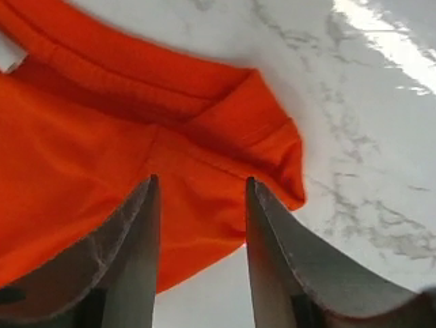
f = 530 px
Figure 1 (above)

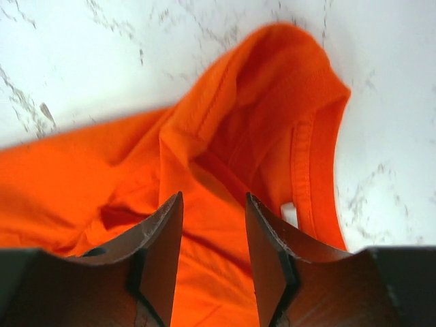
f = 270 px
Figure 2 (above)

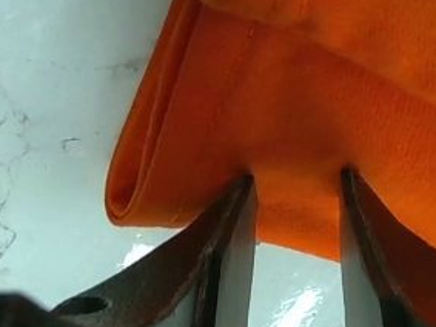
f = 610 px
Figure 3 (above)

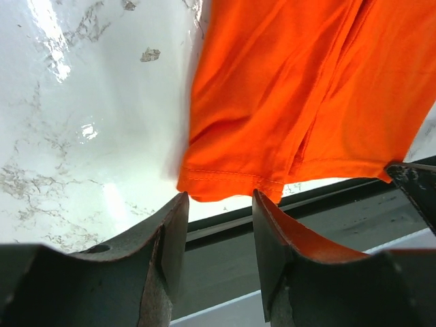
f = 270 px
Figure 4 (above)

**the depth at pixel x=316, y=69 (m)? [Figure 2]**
About 0.147 m.

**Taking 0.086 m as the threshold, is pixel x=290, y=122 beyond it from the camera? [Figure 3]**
Yes.

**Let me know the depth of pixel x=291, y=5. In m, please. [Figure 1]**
About 0.201 m.

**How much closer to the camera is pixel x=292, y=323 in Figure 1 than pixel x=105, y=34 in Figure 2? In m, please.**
0.107 m.

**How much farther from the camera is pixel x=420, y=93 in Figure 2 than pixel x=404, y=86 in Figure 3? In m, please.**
0.022 m.

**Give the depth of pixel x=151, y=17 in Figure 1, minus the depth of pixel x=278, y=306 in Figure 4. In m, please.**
0.130 m.

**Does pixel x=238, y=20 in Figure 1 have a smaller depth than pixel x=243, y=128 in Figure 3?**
No.

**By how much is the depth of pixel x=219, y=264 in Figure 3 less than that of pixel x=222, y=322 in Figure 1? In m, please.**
0.159 m.

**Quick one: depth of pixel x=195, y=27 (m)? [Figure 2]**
About 0.170 m.

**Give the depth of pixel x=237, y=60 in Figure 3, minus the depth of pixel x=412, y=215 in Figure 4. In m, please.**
-0.233 m.

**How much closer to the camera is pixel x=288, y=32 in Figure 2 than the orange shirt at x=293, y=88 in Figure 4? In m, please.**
0.035 m.

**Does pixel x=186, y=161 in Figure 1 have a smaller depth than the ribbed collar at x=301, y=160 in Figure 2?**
No.

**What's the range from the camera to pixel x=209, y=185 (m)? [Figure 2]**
About 0.160 m.

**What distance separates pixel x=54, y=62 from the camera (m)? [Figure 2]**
About 0.196 m.

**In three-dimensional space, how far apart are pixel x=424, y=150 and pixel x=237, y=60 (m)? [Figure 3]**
About 0.051 m.

